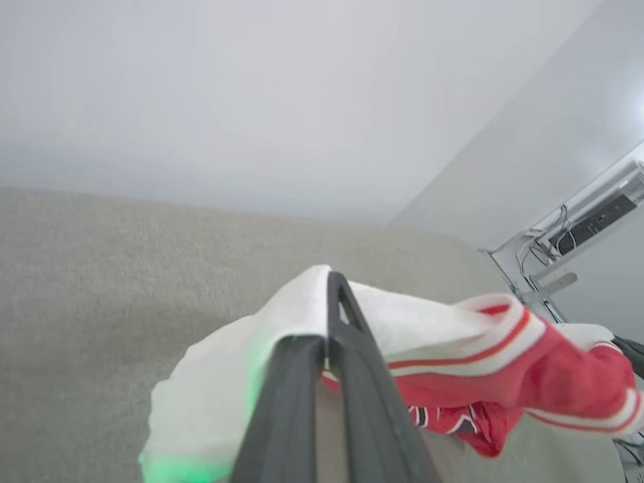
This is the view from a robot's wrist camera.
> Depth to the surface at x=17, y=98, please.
29.8 centimetres
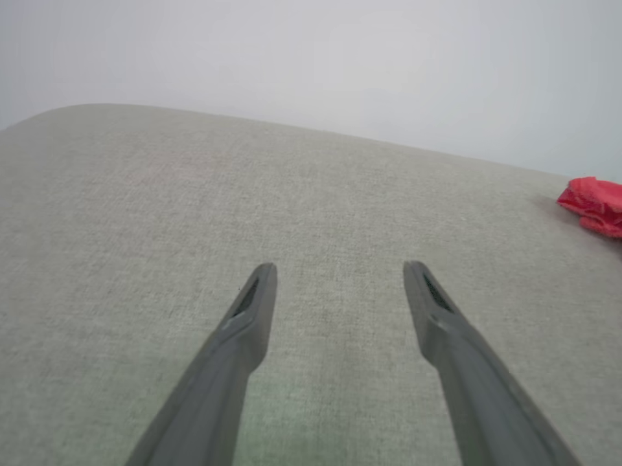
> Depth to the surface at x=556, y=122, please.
49.1 centimetres
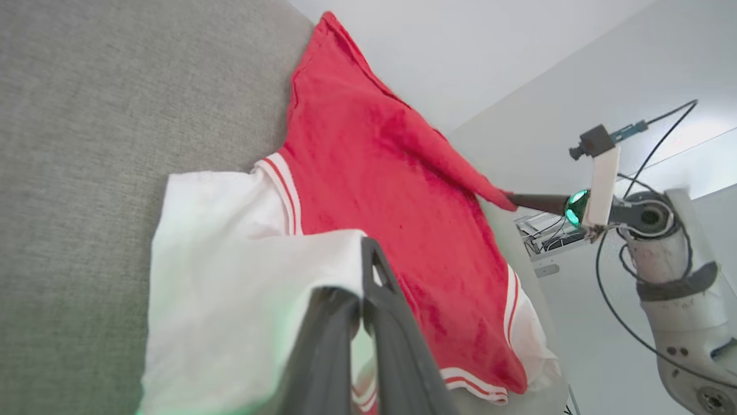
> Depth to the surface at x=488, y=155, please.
97.7 centimetres
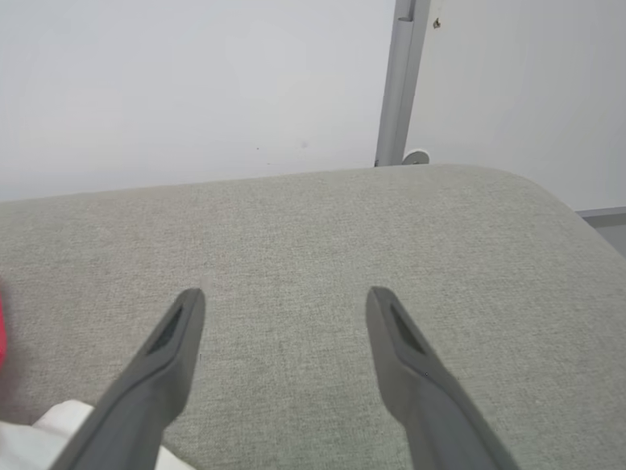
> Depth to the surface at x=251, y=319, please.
24.2 centimetres
